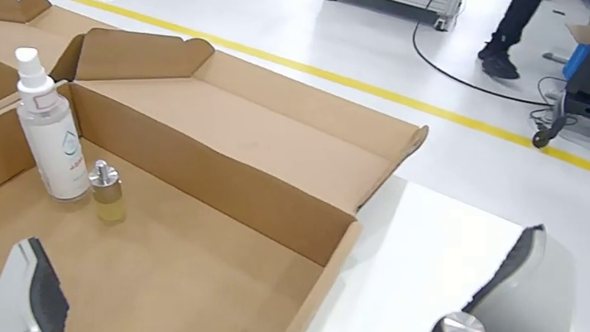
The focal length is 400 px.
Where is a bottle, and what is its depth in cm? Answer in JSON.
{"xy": [46, 118], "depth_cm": 31.8}
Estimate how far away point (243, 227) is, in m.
0.384
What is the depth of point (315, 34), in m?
2.254
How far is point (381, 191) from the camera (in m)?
0.450
